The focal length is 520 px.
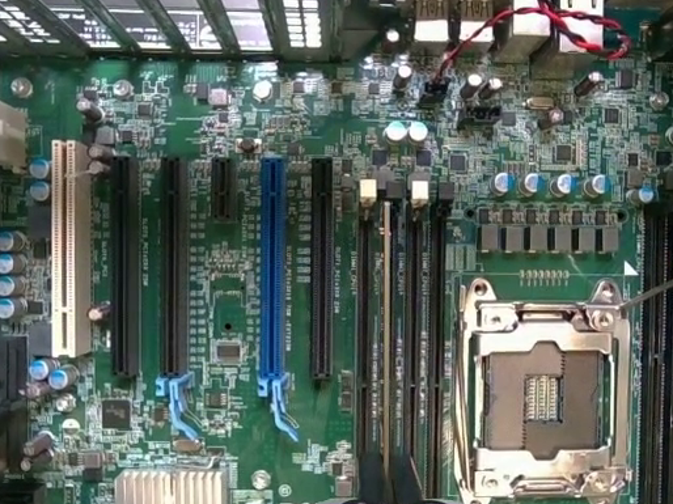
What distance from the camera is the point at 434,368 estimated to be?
0.217m

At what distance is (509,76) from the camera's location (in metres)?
0.226

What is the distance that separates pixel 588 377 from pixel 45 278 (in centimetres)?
23.8

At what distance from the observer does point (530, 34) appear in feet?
0.648

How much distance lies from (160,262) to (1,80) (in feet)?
0.337

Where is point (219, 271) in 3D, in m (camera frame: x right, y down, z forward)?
(-0.050, 0.009, 0.222)

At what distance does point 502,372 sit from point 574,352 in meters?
0.033

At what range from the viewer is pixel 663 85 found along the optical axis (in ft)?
0.742

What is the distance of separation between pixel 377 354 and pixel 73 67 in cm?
17.8

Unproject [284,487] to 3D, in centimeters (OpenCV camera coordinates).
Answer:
(-2.3, 10.3, 22.0)

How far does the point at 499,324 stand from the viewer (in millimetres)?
219

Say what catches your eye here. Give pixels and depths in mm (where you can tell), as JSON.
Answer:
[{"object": "metal-framed CPU socket", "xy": [544, 401], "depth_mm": 220}, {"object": "ram", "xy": [386, 322]}]

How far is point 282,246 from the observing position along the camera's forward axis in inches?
8.50

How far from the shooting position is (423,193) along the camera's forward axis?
0.669 ft

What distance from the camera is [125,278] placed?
215 millimetres
